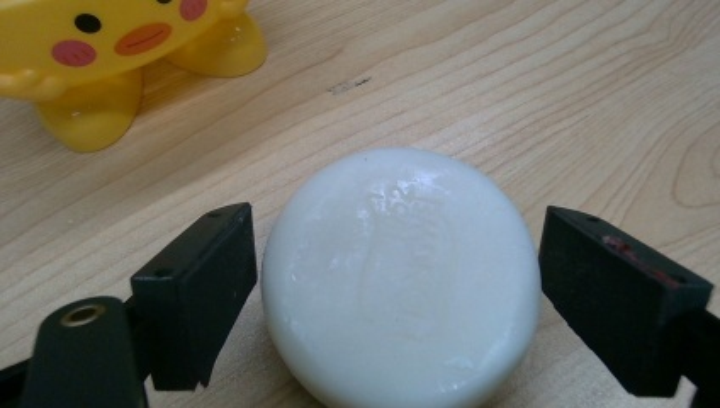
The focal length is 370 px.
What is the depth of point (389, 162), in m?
0.081
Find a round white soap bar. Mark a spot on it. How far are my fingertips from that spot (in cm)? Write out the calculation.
Where the fingertips would meet: at (391, 228), depth ~ 11.4 cm
Round white soap bar: at (401, 276), depth ~ 7.1 cm
Ahead = object depth - fingertip depth = 7.1 - 11.4 = -4.3 cm
Right of the fingertips ~ -0.2 cm
Down from the fingertips ~ 0.6 cm
Distance = sqrt(ahead**2 + right**2 + down**2) = sqrt((-4.3)**2 + (-0.2)**2 + 0.6**2) = 4.3 cm
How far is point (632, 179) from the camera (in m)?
0.133
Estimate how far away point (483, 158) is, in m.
0.136
